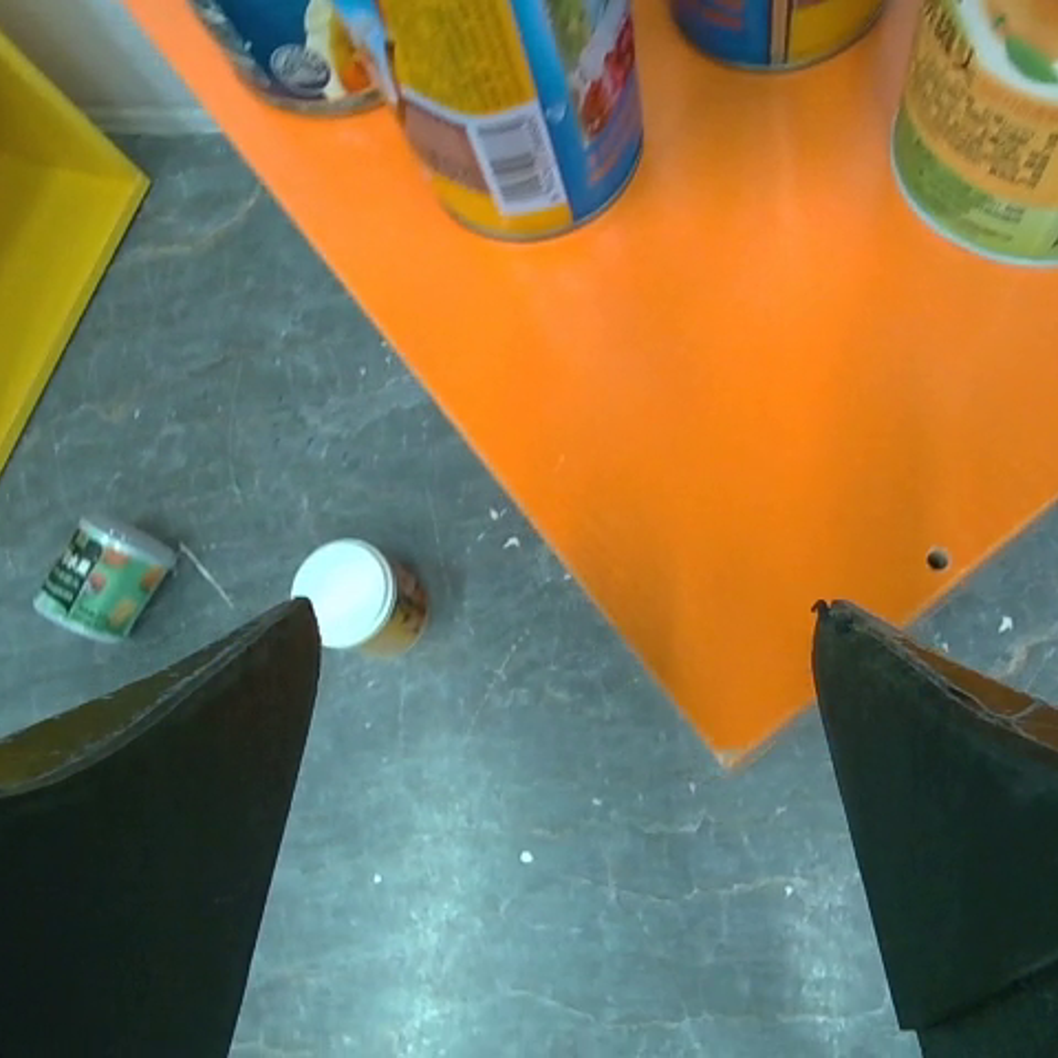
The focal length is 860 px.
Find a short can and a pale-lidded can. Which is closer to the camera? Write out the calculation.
Short can: at (95, 594), depth ≈ 57.2 cm
Pale-lidded can: at (292, 49), depth ≈ 24.5 cm
Comparison: 24.5 < 57.2
Closer: pale-lidded can
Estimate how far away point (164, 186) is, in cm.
73.8
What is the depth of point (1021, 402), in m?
0.207
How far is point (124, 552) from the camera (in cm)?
57.5
